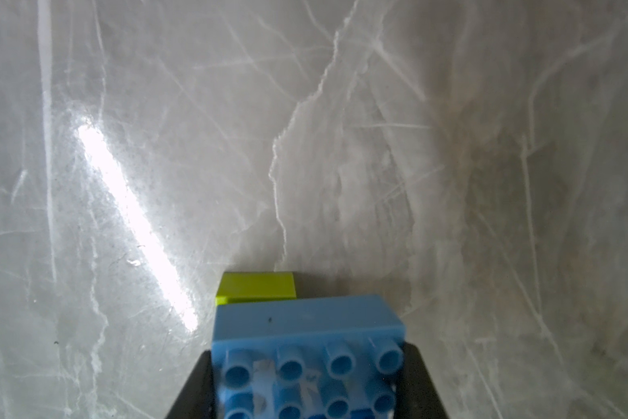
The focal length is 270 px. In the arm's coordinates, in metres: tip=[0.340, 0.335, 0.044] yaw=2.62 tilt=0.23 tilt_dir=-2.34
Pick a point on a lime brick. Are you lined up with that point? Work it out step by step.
Lime brick: at (256, 288)
Where the gripper would land: (277, 367)
Offset right in the picture ≈ -0.008 m
Offset up in the picture ≈ 0.017 m
Picture right, in the arm's axes = (cos(yaw), sin(yaw)) = (cos(2.62), sin(2.62)) = (-0.867, 0.498)
Picture up, in the arm's axes = (-sin(yaw), cos(yaw)) = (-0.498, -0.867)
Move = offset right × picture right + offset up × picture up = -0.008 × (-0.867, 0.498) + 0.017 × (-0.498, -0.867) = (-0.002, -0.019) m
Goal = tip + move = (0.340, 0.335) + (-0.002, -0.019) = (0.338, 0.316) m
Length of the move = √((-0.002)² + (-0.019)²) = 0.019 m
Lined up (within 0.02 m)? 0.019 < 0.02, so yes
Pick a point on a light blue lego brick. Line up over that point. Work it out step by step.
Light blue lego brick: at (309, 324)
Where the gripper would land: (277, 367)
Offset right in the picture ≈ 0.010 m
Offset up in the picture ≈ 0.019 m
Picture right, in the arm's axes = (cos(yaw), sin(yaw)) = (cos(2.62), sin(2.62)) = (-0.867, 0.498)
Picture up, in the arm's axes = (-sin(yaw), cos(yaw)) = (-0.498, -0.867)
Move = offset right × picture right + offset up × picture up = 0.010 × (-0.867, 0.498) + 0.019 × (-0.498, -0.867) = (-0.018, -0.011) m
Goal = tip + move = (0.340, 0.335) + (-0.018, -0.011) = (0.322, 0.324) m
Length of the move = √((-0.018)² + (-0.011)²) = 0.021 m
Lined up already (within 0.02 m)? 0.021 ≥ 0.02, so no
